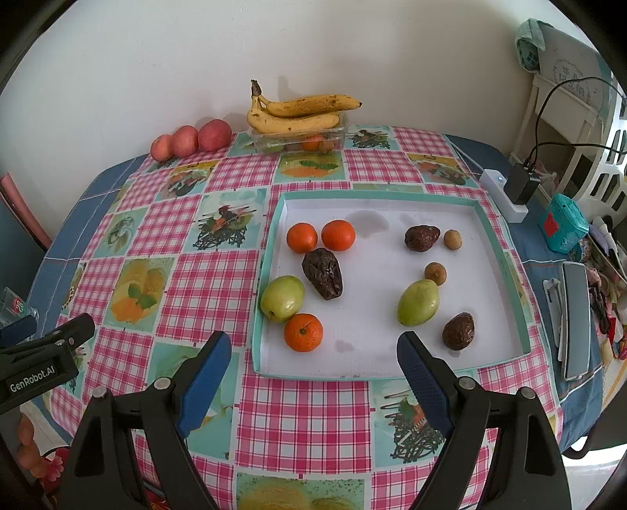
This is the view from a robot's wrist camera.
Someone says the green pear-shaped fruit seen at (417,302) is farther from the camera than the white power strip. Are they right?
No
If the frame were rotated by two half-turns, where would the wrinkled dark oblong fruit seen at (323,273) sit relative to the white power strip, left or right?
Left
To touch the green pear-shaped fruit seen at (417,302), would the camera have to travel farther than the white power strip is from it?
No
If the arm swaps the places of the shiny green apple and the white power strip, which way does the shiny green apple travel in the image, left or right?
Right
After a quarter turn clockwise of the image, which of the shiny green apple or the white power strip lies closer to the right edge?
The white power strip
